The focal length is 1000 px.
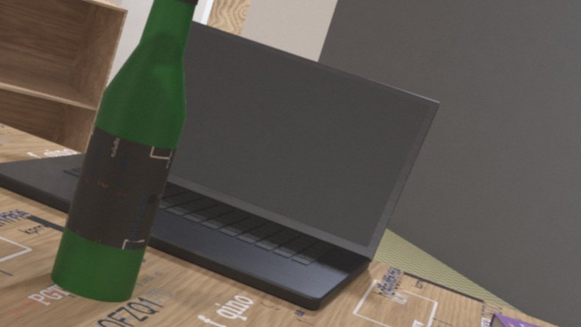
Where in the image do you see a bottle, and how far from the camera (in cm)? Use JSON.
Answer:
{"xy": [129, 156], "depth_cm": 67.6}

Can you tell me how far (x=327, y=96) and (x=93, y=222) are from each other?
1.655ft

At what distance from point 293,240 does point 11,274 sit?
37.7 cm

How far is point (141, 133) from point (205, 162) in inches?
17.07

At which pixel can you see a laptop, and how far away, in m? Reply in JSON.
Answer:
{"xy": [268, 168], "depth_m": 1.099}

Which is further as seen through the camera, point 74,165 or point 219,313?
point 74,165

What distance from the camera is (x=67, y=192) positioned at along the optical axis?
35.84 inches

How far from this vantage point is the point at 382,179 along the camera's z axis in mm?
1086

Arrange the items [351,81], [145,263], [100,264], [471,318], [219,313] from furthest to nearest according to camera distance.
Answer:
[351,81]
[471,318]
[145,263]
[219,313]
[100,264]

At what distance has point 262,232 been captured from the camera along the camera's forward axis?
0.995 meters

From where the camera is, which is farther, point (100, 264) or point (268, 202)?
point (268, 202)

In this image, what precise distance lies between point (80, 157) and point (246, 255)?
0.907 feet

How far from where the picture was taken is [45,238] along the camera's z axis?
795mm

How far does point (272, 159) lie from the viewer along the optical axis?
3.623 ft

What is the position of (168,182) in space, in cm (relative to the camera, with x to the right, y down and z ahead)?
(-13.4, 2.0, 109.5)

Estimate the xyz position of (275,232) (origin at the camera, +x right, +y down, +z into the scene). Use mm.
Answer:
(-15, 70, 1017)

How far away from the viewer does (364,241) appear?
105.1 cm

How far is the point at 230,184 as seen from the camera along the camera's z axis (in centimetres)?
109.2

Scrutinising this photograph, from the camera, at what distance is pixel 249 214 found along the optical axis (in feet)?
3.482
